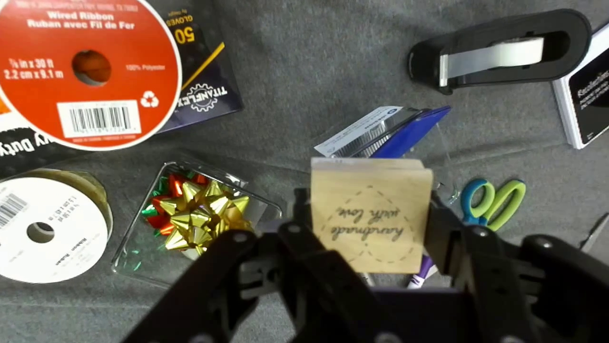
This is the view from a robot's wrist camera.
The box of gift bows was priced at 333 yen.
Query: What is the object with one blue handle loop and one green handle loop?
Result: A pair of scissors
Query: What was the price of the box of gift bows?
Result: 333 yen
Query: If I drew a straight line from the surface at column 240, row 144 to the red ribbon spool near column 128, row 90, how long would it be? Answer in mm. Just the number.
Result: 136
Query: Camera-wise, the tan wooden block near column 371, row 190 or the red ribbon spool near column 128, row 90, which is closer?
Result: tan wooden block
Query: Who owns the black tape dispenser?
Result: Can't tell from the photo
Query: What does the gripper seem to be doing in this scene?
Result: Holding a tan block above craft supplies
Query: What's the spatial distance between the surface at column 41, row 176 and the surface at column 535, row 127? Answer in mm. Just the number.
Result: 528
Query: What's the as-the-crow-flies distance from the surface at column 108, row 220 to the tan wooden block near column 371, row 190? Answer in mm. Just the number.
Result: 260
